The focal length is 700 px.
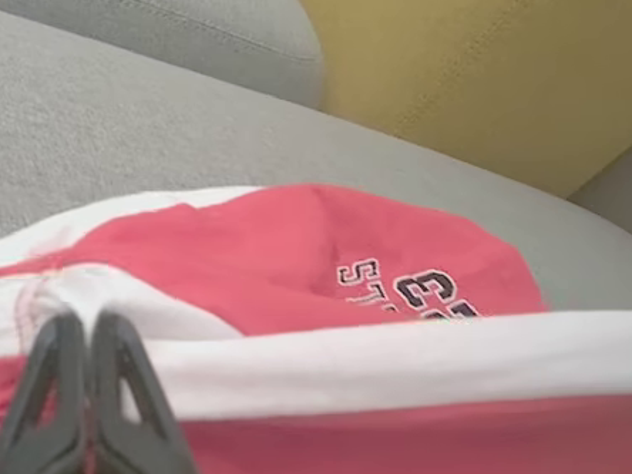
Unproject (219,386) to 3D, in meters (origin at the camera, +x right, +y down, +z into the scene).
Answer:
(-0.015, 0.024, 0.112)

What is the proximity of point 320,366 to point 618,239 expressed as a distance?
0.637m

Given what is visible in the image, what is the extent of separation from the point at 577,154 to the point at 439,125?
0.615ft

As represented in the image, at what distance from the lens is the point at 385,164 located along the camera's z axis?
1.521 ft

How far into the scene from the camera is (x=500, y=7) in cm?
67.0

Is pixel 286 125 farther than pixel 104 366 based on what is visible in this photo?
Yes

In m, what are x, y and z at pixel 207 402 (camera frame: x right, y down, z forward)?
(-0.017, 0.026, 0.111)

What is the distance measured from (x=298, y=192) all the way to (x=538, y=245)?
0.859 ft

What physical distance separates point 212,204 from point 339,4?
552 millimetres

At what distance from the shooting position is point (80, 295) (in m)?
0.101

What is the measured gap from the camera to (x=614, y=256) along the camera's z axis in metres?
0.634

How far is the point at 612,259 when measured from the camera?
2.031ft

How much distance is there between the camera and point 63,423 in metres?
0.075

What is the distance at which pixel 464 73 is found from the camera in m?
0.698

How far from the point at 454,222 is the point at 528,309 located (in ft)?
0.167

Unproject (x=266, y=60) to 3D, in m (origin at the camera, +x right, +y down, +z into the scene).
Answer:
(-0.044, -0.156, 0.642)

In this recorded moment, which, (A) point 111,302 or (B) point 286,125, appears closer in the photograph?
(A) point 111,302

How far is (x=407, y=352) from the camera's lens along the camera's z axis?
0.130 metres

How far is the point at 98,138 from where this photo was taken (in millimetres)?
286
